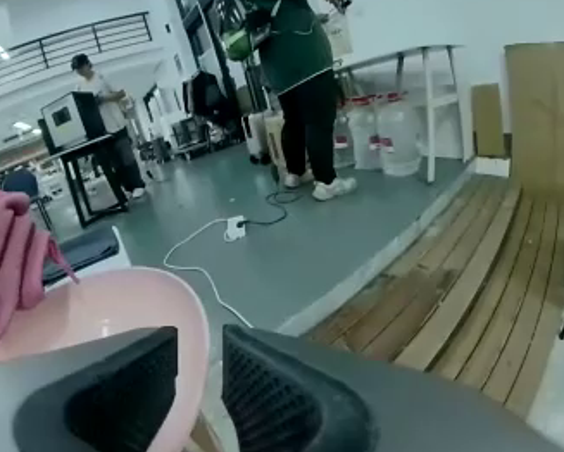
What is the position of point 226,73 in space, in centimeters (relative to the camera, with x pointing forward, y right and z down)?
(398.4, -81.1, -259.4)

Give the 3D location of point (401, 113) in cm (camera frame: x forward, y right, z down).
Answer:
(159.7, 77.4, -67.6)

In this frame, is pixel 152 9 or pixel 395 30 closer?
pixel 395 30

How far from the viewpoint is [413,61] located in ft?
5.679

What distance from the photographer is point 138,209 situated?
219.1cm

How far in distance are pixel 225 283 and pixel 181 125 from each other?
4.972 metres

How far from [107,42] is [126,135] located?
3717 mm

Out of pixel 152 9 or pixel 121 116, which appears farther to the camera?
pixel 152 9

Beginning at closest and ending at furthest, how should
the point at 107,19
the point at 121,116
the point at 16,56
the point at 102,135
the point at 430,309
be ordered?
the point at 430,309 < the point at 102,135 < the point at 121,116 < the point at 16,56 < the point at 107,19

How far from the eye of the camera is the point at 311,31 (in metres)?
1.223

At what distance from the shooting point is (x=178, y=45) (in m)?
4.116

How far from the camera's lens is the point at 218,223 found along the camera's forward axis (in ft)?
5.210

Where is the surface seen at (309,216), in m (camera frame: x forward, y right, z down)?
(1.473, 0.150, -0.050)

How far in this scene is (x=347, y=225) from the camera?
132.0 cm

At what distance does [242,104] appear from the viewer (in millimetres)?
4081

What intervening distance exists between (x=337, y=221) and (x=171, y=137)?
503.2 cm

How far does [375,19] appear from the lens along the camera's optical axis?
6.002 ft

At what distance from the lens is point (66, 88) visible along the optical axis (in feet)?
11.738

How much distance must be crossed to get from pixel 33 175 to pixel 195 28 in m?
4.046

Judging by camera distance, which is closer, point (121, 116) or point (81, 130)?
point (81, 130)

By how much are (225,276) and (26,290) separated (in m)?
0.987

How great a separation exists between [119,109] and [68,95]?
80.3 centimetres

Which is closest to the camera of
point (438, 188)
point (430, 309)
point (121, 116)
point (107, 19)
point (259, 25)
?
point (430, 309)
